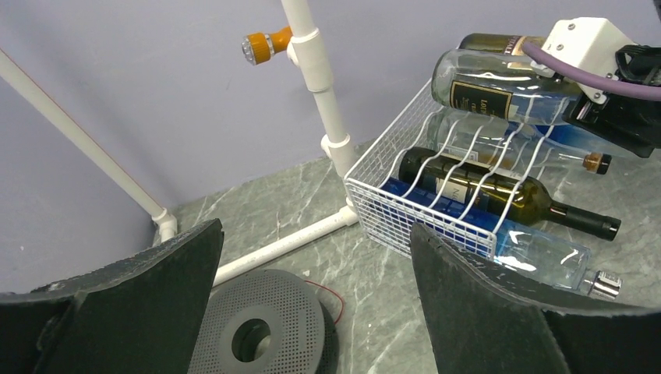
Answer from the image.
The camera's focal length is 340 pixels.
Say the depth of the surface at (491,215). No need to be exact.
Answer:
17 in
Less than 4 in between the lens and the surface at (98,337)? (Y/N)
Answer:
Y
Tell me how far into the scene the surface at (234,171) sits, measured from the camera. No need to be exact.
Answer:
29 in
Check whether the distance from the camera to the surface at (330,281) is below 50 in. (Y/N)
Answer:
Y
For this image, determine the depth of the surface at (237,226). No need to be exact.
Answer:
26 in
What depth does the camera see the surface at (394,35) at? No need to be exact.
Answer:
23 in
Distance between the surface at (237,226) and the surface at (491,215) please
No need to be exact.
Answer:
18 in
